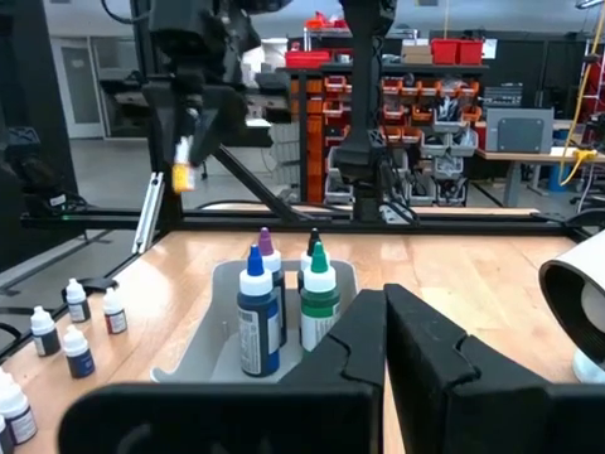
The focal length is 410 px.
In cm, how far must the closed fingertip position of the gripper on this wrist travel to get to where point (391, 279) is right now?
46.0

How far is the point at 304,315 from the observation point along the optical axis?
354 mm

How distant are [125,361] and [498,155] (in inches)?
83.29

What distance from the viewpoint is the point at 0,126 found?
717 mm

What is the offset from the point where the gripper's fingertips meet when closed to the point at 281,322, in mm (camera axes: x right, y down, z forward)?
(-40, 69, 273)

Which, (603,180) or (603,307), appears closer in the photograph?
(603,307)

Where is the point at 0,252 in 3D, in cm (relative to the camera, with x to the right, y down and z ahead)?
(-171.5, 14.8, 250.7)

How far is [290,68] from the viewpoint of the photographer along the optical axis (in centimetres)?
248.3

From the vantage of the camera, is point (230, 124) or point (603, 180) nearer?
point (230, 124)

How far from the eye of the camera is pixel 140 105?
0.434 metres

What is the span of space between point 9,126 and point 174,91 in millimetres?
485

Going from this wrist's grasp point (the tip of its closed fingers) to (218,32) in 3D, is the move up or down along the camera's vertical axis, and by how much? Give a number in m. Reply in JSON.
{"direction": "up", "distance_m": 0.195}

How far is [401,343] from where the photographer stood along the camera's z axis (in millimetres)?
82

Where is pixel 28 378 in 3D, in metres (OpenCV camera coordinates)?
(-0.242, 0.135, 0.387)

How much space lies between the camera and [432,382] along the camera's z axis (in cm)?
6.3

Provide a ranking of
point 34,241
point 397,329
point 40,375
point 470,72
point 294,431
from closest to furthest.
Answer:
point 294,431 < point 397,329 < point 40,375 < point 470,72 < point 34,241

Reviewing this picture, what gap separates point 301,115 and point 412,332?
2538 mm

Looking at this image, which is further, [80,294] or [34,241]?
[34,241]

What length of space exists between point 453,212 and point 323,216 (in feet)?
0.877

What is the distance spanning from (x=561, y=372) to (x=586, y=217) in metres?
0.436

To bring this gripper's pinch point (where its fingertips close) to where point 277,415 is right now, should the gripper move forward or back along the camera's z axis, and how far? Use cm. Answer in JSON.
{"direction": "back", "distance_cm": 7.1}

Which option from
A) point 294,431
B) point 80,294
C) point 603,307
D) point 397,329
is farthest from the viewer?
point 80,294

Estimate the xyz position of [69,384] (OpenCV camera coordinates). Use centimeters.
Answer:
(-20.3, 13.8, 37.8)

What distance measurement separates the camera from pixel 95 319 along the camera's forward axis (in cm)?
48.3

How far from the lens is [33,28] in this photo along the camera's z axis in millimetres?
2686

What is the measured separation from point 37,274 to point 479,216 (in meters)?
2.644

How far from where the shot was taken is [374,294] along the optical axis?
0.315 ft
